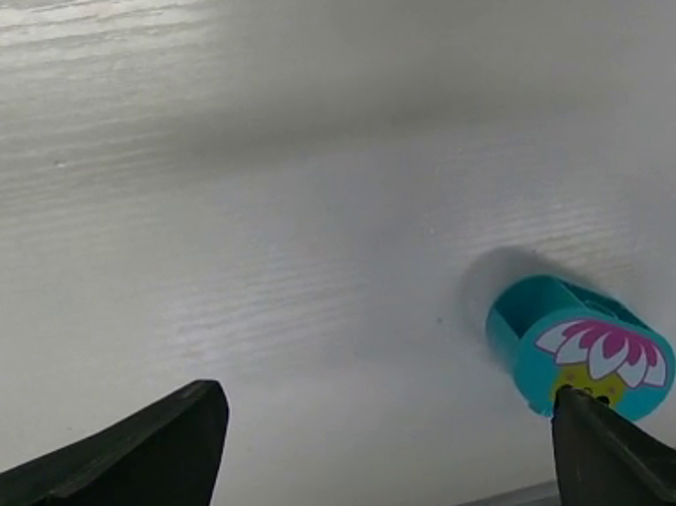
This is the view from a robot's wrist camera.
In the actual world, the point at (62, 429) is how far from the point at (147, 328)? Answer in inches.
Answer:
1.9 in.
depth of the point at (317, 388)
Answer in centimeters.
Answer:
25.0 cm.
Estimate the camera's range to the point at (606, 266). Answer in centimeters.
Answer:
24.8 cm.
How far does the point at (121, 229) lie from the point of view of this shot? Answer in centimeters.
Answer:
22.4 cm.
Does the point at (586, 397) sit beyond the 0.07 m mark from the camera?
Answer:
Yes.
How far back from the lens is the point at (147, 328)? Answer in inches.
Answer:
9.3 in.
